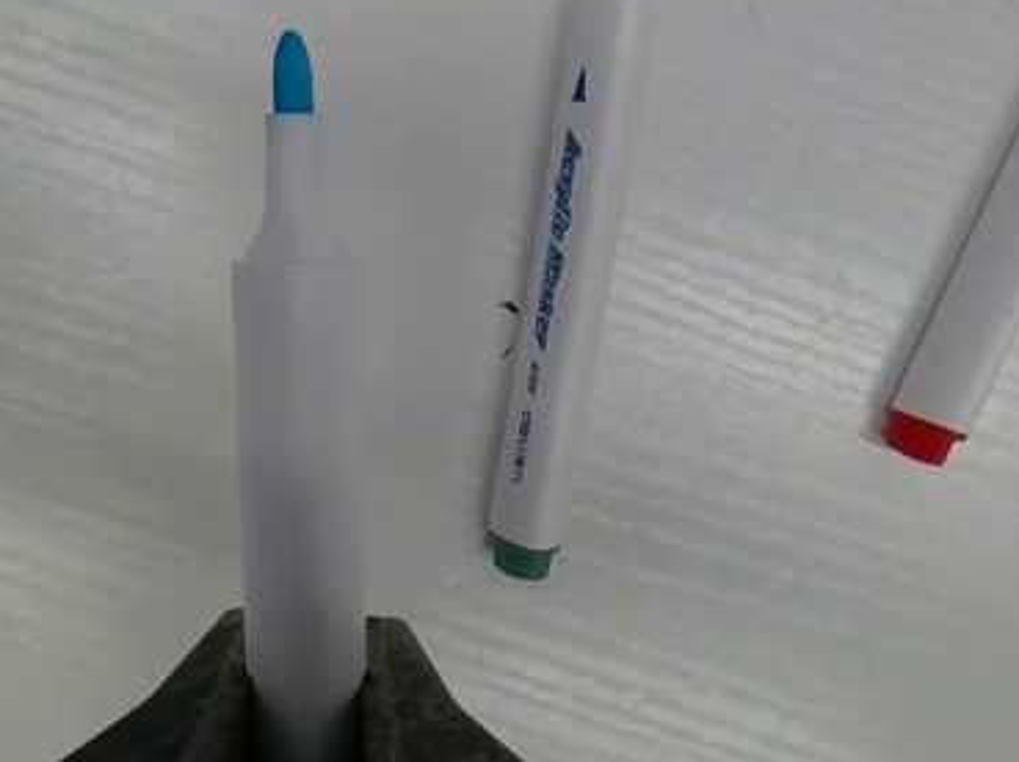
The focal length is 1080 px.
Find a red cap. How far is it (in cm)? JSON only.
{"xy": [918, 437], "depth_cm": 18.3}
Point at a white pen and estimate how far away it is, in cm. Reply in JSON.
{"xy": [299, 291], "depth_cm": 10.2}
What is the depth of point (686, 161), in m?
0.172
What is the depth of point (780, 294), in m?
0.179
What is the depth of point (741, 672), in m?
0.201
